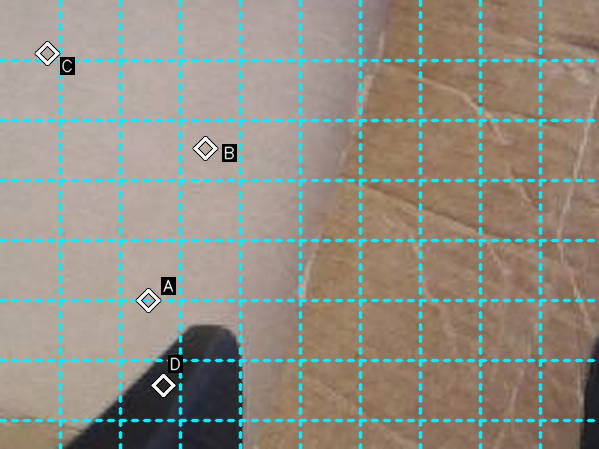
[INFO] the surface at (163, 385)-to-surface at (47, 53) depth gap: 19.2 centimeters
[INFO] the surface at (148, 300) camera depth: 30.1 centimeters
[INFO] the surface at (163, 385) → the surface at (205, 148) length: 19.5 centimeters
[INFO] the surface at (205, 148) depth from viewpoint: 29.5 centimeters
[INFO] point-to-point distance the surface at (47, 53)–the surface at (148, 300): 7.4 centimeters
